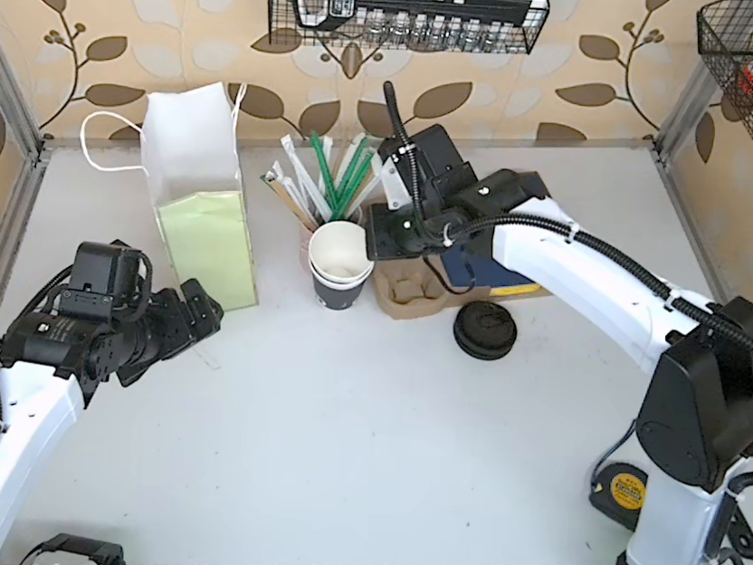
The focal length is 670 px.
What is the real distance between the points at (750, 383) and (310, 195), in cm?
61.1
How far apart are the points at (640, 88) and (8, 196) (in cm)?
114.4
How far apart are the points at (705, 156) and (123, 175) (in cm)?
98.8
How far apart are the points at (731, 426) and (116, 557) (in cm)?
58.0
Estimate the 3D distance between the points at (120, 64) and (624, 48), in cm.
84.4
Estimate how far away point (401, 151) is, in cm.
67.7
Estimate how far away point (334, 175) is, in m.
0.98
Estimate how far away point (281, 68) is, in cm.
113.1
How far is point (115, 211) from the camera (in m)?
0.82
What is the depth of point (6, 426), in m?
0.49
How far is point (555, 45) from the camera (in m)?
1.10
